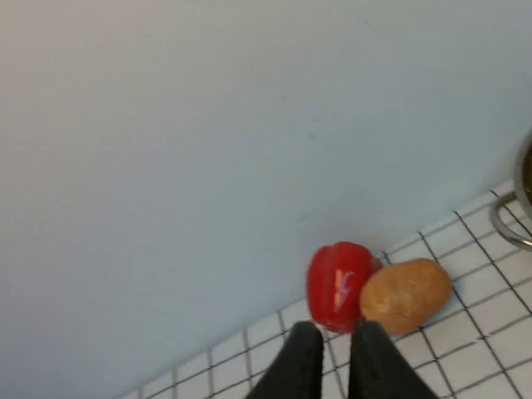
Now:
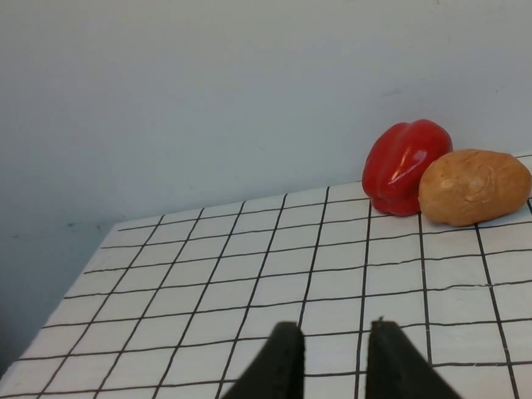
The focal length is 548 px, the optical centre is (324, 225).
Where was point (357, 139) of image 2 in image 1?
[291, 270]
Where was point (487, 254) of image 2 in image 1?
[439, 358]
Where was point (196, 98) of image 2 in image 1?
[136, 293]
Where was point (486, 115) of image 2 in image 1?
[393, 212]
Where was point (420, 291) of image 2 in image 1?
out of view
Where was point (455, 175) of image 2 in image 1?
[388, 298]
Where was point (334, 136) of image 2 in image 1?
[271, 275]
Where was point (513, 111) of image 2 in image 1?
[414, 201]
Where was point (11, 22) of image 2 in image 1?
out of view
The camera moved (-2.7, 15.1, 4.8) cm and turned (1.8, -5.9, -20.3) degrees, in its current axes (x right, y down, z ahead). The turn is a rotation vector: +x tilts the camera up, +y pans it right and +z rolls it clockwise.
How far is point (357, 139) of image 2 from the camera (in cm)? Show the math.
Match in image 1: (291, 270)
Lens distortion: small
Without the rotation = (291, 270) rotated by (-1.8, 5.9, 20.3) degrees = (330, 283)
Shift in y = 283 − 139 = 144 px
Pixels from centre = 283 − 225 = 58 px
Depth = (focal length × move down − pixels from centre × move ahead) / shift = (548 × 15.1 − 58 × 4.8) / 144 = (8274.8 − 278.4) / 144 = 7996.4 / 144 = 55.5 cm
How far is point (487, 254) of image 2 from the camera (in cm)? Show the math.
Match in image 1: (439, 358)
Lens distortion: small
Without the rotation = (439, 358) rotated by (-1.8, 5.9, 20.3) degrees = (441, 422)
Shift in y = 422 − 254 = 168 px
Pixels from centre = 422 − 225 = 197 px
Depth = (focal length × move down − pixels from centre × move ahead) / shift = (548 × 15.1 − 197 × 4.8) / 168 = (8274.8 − 945.6) / 168 = 7329.2 / 168 = 43.6 cm
